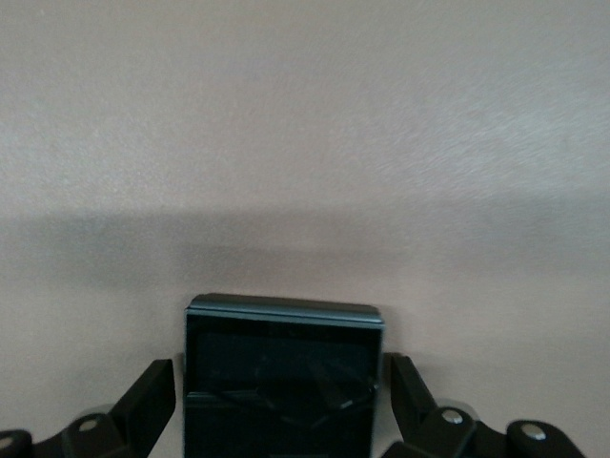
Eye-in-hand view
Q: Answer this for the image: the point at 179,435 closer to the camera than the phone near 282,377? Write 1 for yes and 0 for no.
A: 0
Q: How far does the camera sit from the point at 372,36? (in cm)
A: Close to 13.7 centimetres.
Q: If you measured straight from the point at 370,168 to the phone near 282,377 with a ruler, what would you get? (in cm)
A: Straight line: 8.4 centimetres.
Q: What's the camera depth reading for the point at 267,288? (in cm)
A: About 14.6 centimetres from the camera.
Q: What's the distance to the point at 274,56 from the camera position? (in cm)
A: I'd say 13.9 centimetres.
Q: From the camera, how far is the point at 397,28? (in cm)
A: Close to 13.6 centimetres.
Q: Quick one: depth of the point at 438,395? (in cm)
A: Maybe 14.6 centimetres.
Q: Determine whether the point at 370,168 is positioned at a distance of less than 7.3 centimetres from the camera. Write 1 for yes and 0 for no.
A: 0
